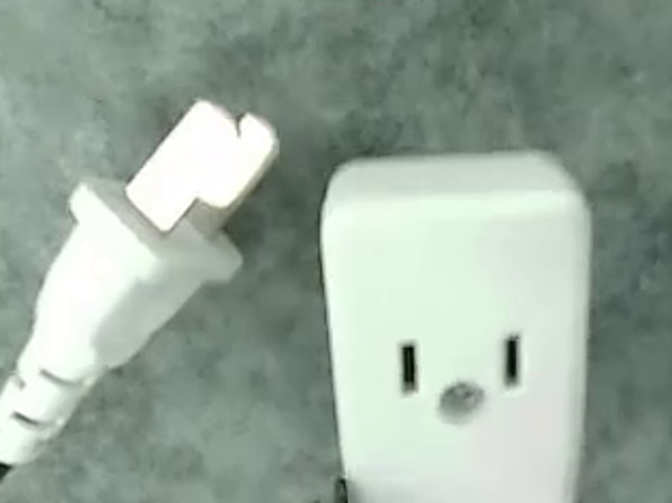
I need to know: is the white two-prong plug at (131, 286) over 30 cm from the camera?
nope
Can you tell how far the white outlet socket at (455, 350) is from the camera? No need to be exact.
Measured from the camera, the white outlet socket at (455, 350) is 10 cm away.
Could you estimate how far point (33, 299) is from the camera? No need to be exact.
From where the picture was taken, point (33, 299) is about 13 cm away.
is the camera less than 8 cm away from point (65, 472)
nope
Range to point (357, 478)? No need to be exact.
Point (357, 478) is at a depth of 11 cm.
What's the depth to point (504, 58)? No need to be exact.
Measured from the camera, point (504, 58) is 13 cm away.
